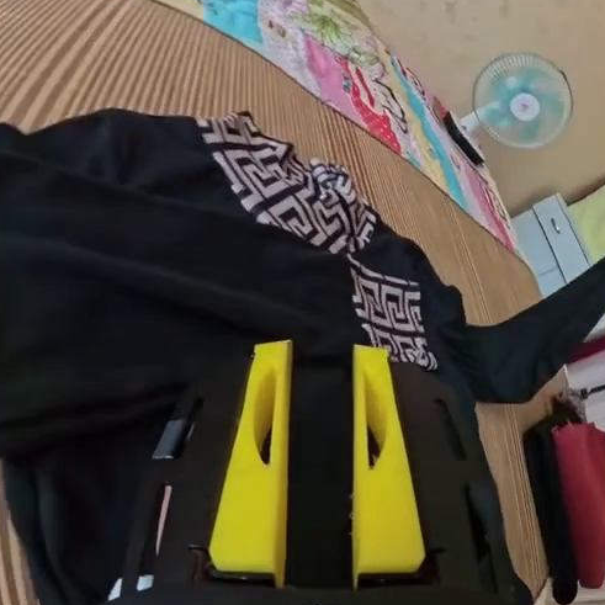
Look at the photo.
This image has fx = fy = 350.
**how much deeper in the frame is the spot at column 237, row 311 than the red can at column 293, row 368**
No red can in this image

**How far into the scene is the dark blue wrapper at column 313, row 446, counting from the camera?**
Not in frame

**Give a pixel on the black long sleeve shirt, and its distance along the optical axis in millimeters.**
column 138, row 269, 197 mm

